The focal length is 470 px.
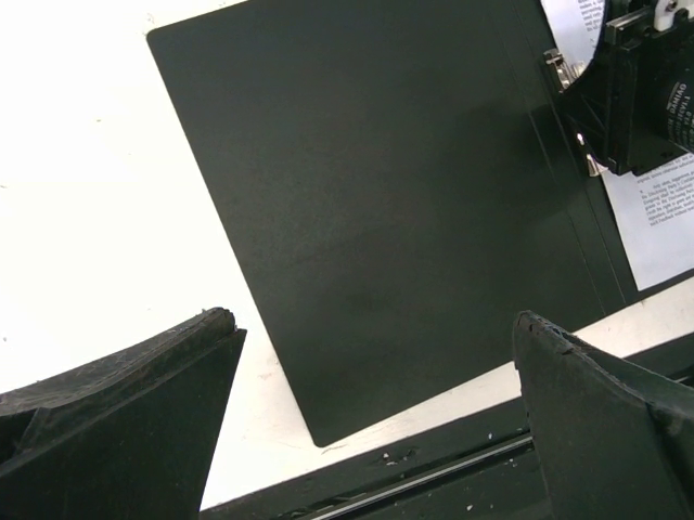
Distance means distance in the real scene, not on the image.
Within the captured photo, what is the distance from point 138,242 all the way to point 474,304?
236mm

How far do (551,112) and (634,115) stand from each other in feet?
0.374

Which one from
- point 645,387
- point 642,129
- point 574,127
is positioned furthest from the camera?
point 574,127

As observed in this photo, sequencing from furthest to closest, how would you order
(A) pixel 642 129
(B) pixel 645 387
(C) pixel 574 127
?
(C) pixel 574 127
(A) pixel 642 129
(B) pixel 645 387

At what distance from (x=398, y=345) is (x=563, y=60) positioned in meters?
0.245

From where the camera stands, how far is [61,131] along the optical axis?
32.3cm

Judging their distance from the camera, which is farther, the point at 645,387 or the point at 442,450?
the point at 442,450

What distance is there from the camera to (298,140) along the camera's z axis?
1.085 feet

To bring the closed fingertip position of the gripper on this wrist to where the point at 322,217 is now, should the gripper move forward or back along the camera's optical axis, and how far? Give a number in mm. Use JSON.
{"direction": "forward", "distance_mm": 182}

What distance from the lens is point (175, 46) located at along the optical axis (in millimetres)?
328

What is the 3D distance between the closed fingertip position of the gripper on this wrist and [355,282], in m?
0.182

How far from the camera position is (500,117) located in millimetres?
339

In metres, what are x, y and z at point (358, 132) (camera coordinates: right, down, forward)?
(0.009, -0.090, 0.333)

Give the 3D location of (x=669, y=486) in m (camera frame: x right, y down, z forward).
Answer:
(0.045, 0.032, 0.061)

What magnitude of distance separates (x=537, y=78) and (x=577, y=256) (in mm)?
137

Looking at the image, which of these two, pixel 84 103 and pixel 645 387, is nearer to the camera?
pixel 645 387

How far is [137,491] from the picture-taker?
95 mm

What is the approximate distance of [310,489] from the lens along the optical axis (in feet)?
1.077

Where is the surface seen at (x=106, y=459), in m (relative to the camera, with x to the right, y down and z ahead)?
(-0.042, 0.035, 0.085)

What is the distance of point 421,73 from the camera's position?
33.7 centimetres

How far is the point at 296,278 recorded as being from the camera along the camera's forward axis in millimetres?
329

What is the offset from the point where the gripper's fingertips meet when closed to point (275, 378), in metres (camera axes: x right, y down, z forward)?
(-0.057, 0.063, 0.178)

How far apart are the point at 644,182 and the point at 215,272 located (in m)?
0.328

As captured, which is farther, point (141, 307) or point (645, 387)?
point (141, 307)

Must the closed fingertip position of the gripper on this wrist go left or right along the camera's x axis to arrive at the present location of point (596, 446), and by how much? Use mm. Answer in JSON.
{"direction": "right", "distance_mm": 39}

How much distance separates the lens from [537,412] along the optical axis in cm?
12.0

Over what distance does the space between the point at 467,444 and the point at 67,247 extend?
12.07 inches
